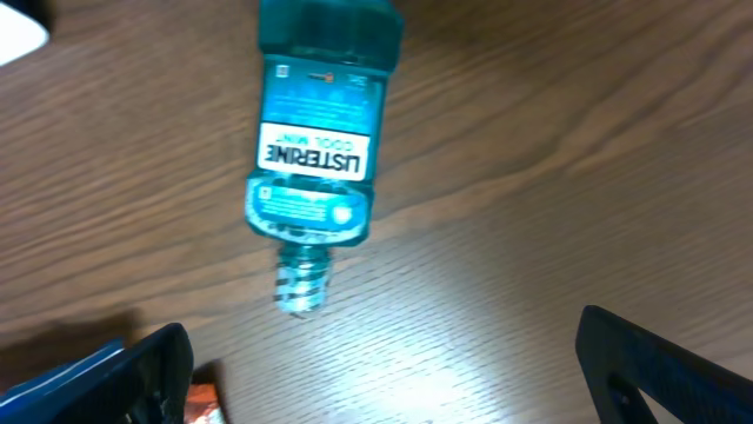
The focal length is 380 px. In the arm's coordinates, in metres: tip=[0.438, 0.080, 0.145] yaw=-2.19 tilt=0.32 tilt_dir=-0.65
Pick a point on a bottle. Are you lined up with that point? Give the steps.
Bottle: at (327, 39)
Where the gripper would land: (371, 239)
Error right in the picture ≈ -0.023 m
Error up in the picture ≈ 0.111 m
Picture right, in the arm's axes = (cos(yaw), sin(yaw)) = (cos(-2.19), sin(-2.19)) = (-0.580, -0.814)
Picture up, in the arm's axes = (-sin(yaw), cos(yaw)) = (0.814, -0.580)
Move = error right × picture right + error up × picture up = -0.023 × (-0.580, -0.814) + 0.111 × (0.814, -0.580) = (0.104, -0.046) m
Target = tip + move = (0.438, 0.080) + (0.104, -0.046) = (0.542, 0.034) m
Length of the move = √(0.104² + (-0.046)²) = 0.114 m
Lined up (within 0.02 m)? 0.114 ≥ 0.02, so no
